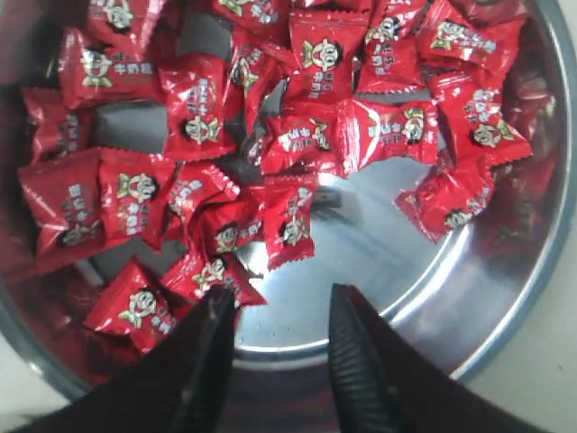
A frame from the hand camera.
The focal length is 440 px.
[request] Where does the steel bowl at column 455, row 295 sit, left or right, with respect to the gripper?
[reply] right
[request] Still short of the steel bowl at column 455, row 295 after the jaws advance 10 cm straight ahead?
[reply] nope
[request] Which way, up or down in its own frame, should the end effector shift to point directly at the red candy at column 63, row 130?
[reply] up
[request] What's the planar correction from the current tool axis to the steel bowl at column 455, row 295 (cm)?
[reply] 7.8 cm to the right, then 4.1 cm down
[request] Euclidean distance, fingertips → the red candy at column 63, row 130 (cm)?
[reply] 11.3 cm
